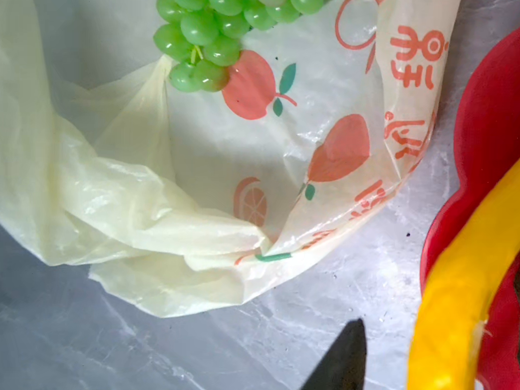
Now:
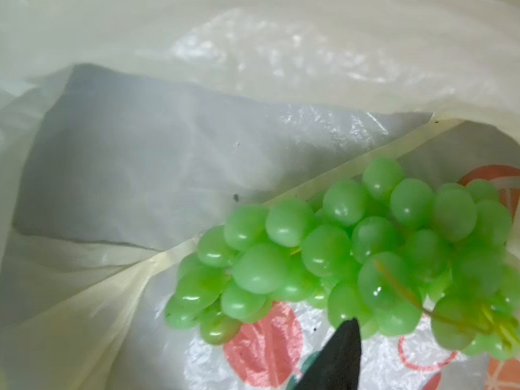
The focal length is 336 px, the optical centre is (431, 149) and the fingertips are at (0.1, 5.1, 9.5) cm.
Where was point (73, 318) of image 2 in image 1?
[132, 119]
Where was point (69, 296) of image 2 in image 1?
[124, 107]
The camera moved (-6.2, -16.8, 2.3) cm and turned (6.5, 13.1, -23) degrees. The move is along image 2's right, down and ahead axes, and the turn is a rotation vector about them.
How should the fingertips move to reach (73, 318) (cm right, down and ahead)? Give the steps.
Same point in image 1: (132, 119)
Lens distortion: small
With the camera's turn undone = (132, 119) rotated by (-6.5, -13.1, 23) degrees = (12, -6)
Shift in y = -6 − 318 = -324 px
Pixels from centre = -6 − 149 = -155 px
Depth = (focal length × move down − pixels from centre × move ahead) ÷ shift = (336 × (-16.8) − (-155) × 2.3) ÷ (-324) = (-5644.8 − (-356.5)) ÷ (-324) = -5288.3 ÷ (-324) = 16.3 cm
Right of the camera ≈ -17.5 cm
Down from the camera ≈ 7.7 cm
Offset = (right, down, depth) − fingertips = (-17.5, 7.7, 16.3) − (0.1, 5.1, 9.5) = (-17.6, 2.6, 6.8) cm
Between the fingers? no
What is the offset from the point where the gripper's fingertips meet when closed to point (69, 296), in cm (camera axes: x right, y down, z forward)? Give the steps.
Same point in image 1: (124, 107)
Lens distortion: small
With the camera's turn undone = (124, 107) rotated by (-6.5, -13.1, 23) degrees = (9, -24)
Shift in y = -24 − 296 = -320 px
Pixels from centre = -24 − 149 = -173 px
Depth = (focal length × move down − pixels from centre × move ahead) ÷ shift = (336 × (-16.8) − (-173) × 2.3) ÷ (-320) = (-5644.8 − (-397.9)) ÷ (-320) = -5246.9 ÷ (-320) = 16.4 cm
Right of the camera ≈ -17.8 cm
Down from the camera ≈ 6.7 cm
Offset = (right, down, depth) − fingertips = (-17.8, 6.7, 16.4) − (0.1, 5.1, 9.5) = (-17.9, 1.6, 6.9) cm
Between the fingers? no
